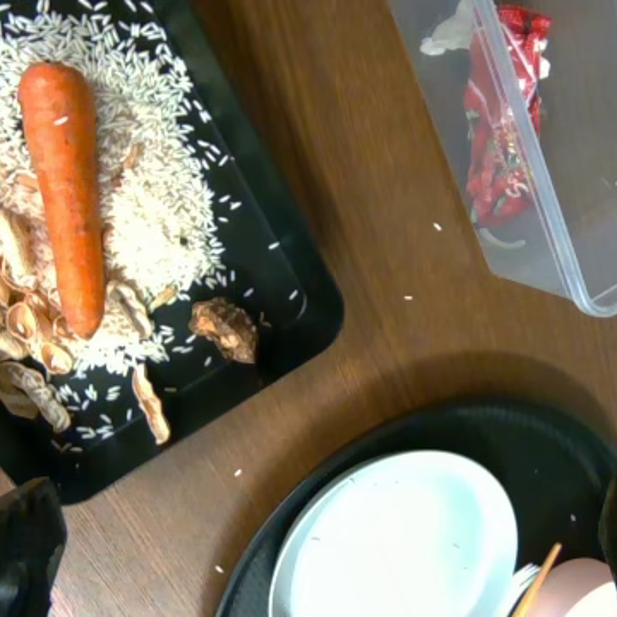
Q1. What's the length of the vector from the carrot located at (x=55, y=93) to the brown chunk located at (x=223, y=324)?
A1. 0.137 metres

Q2. Estimate the distance between the camera and the brown chunk located at (x=223, y=324).
A2. 0.307 metres

Q3. Planning a pinch grasp: is the brown chunk located at (x=223, y=324) narrower than the 0.013 metres finger gap?
A3. No

Q4. I'm curious how long the brown chunk located at (x=223, y=324) is.
A4. 0.041 metres

Q5. How much distance separates the camera from the carrot?
A5. 0.249 metres

